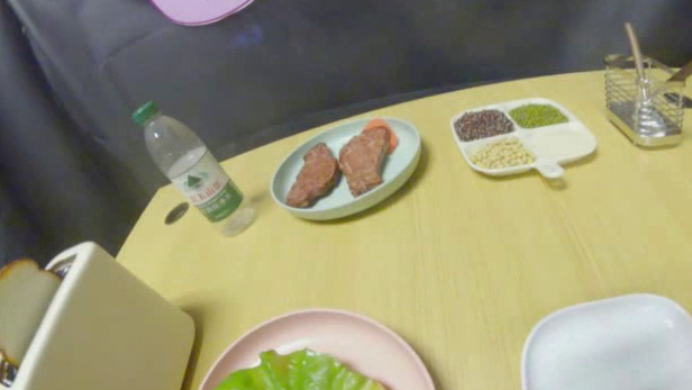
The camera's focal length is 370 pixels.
(1) Please tell me the depth of the point at column 275, row 351 as seen from the camera. Answer in a sentence.
Solution: It's roughly 28.5 cm from the lens.
(2) Please tell me the depth of the point at column 682, row 252 as seen from the camera. Answer in a sentence.
Solution: It's roughly 21.7 cm from the lens.
(3) Please tell me the depth of the point at column 227, row 197 as seen from the camera. Answer in a sentence.
Solution: It's roughly 46.5 cm from the lens.
(4) Please tell me the depth of the point at column 458, row 238 as seen from the camera. Answer in a sentence.
Solution: It's roughly 33.9 cm from the lens.
(5) Please tell me the depth of the point at column 155, row 137 as seen from the camera. Answer in a sentence.
Solution: It's roughly 39.0 cm from the lens.
(6) Please tell me the depth of the point at column 156, row 274 as seen from the camera. Answer in a sentence.
Solution: It's roughly 48.9 cm from the lens.
(7) Estimate the camera's range to the point at column 226, row 232. Answer in a sentence.
Solution: I'd say 48.8 cm.
